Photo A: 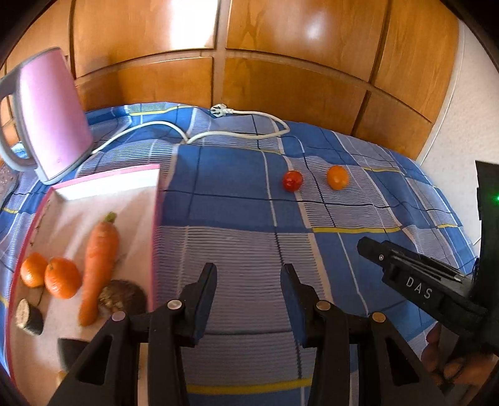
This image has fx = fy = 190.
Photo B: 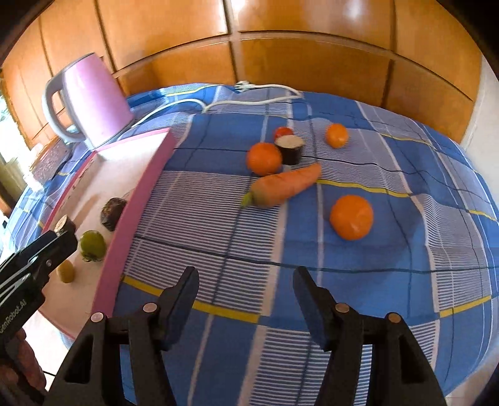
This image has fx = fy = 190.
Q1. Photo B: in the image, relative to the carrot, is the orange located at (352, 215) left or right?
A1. Right

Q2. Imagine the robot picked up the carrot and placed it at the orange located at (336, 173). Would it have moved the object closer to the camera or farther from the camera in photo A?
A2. Farther

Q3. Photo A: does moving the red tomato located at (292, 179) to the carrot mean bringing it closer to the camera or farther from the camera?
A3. Closer

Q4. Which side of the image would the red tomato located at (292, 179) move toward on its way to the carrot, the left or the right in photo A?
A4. Left

